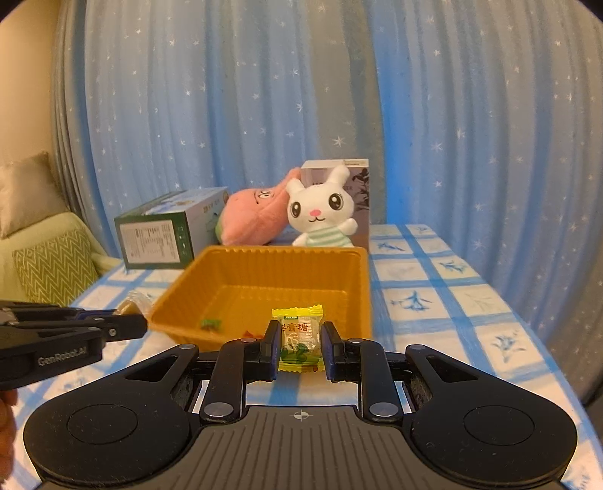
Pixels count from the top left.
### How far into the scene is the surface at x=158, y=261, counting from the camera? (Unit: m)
0.567m.

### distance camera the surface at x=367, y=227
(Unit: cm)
55.5cm.

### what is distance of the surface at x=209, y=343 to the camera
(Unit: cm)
30.4cm.

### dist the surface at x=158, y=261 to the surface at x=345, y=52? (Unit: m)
0.661m.

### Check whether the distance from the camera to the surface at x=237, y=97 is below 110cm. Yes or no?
Yes.

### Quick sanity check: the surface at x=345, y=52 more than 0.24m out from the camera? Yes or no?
Yes.

